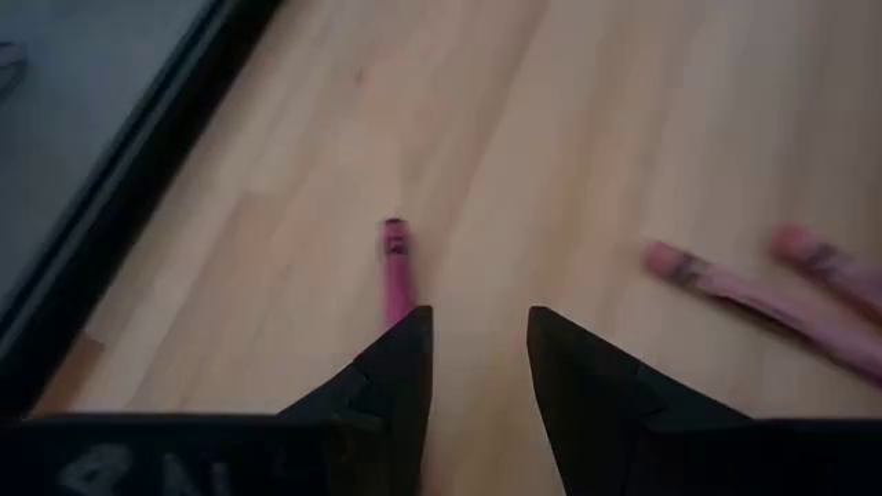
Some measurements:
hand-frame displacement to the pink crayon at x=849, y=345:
Right by 3.6 inches; down by 0.2 inches; back by 0.0 inches.
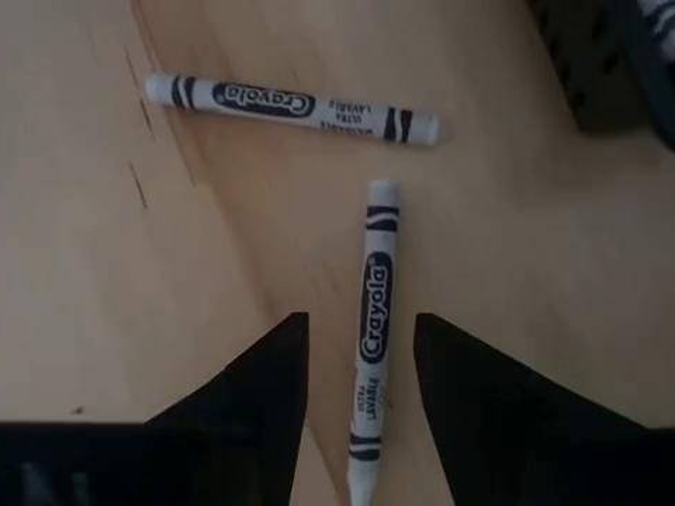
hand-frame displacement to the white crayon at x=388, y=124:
Right by 0.3 inches; up by 1.9 inches; forward by 1.2 inches.
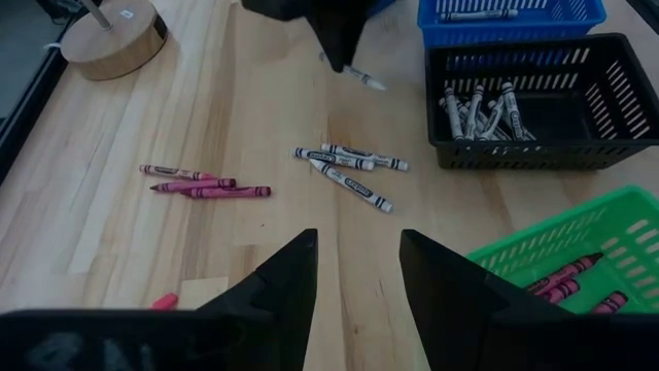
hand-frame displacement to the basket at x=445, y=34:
Right by 3.8 inches; up by 3.3 inches; forward by 9.7 inches.
